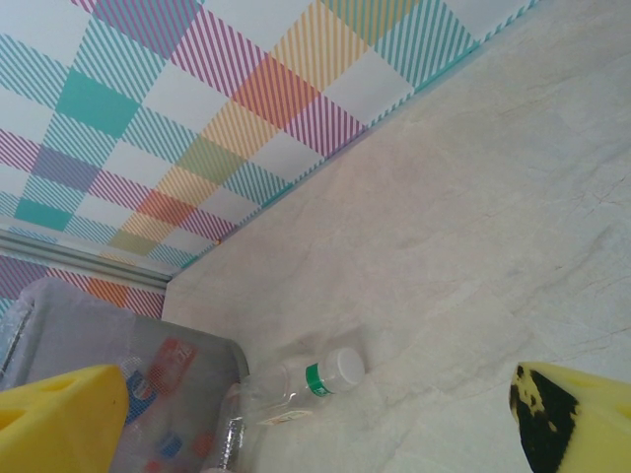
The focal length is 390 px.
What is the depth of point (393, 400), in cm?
37.0
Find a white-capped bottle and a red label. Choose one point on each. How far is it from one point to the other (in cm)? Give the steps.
White-capped bottle: at (283, 393), depth: about 43.6 cm
Red label: at (175, 354), depth: about 50.8 cm
Offset in the image plane: about 14.9 cm
Depth offset = 50.8 - 43.6 = 7.2 cm
Total distance = sqrt(offset in the image plane^2 + depth offset^2) = sqrt(14.9^2 + 7.2^2) = 16.5 cm
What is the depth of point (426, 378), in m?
0.353
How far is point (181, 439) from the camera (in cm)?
47.5
